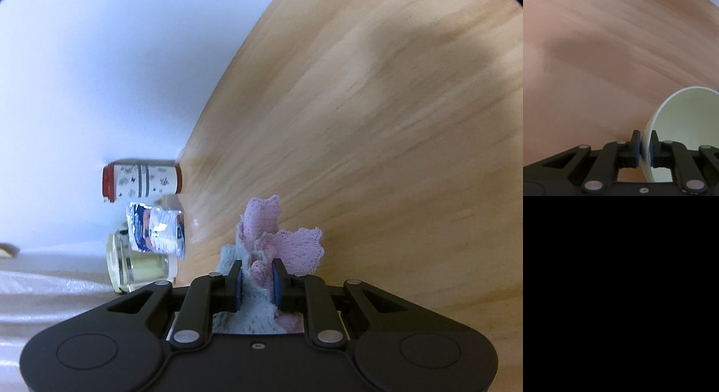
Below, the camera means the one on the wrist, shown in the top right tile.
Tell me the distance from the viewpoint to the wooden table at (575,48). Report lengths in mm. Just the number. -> 184
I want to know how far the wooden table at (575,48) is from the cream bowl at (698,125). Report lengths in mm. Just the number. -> 155
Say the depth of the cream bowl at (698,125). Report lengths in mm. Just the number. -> 164
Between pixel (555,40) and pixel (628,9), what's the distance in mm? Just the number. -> 107
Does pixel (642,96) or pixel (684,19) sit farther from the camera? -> pixel (684,19)
